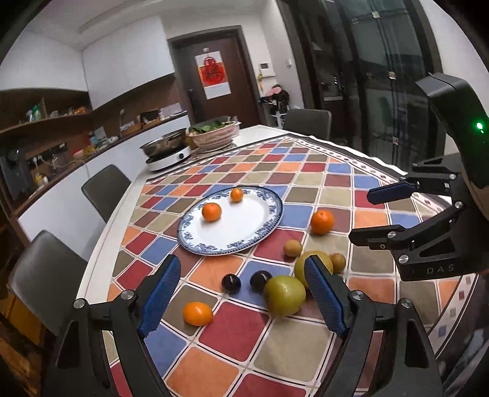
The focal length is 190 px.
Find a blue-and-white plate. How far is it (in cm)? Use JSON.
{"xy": [245, 222], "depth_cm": 35.7}
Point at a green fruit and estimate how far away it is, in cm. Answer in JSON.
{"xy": [284, 294], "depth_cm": 17.3}
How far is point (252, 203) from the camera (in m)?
0.407
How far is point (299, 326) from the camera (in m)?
0.174
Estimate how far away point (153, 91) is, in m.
1.723
